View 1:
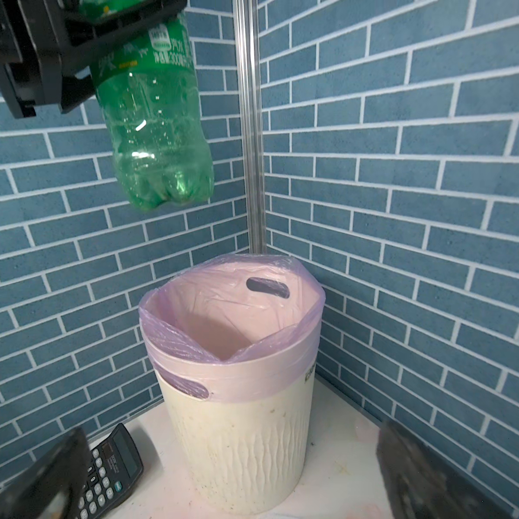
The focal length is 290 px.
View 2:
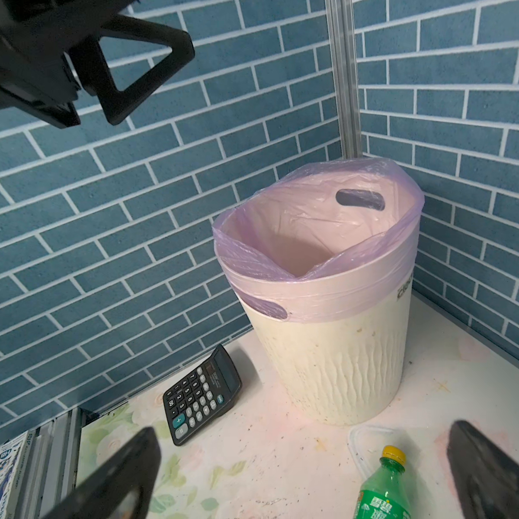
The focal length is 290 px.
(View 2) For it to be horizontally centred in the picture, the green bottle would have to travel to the left.
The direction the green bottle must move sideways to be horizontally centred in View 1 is right.
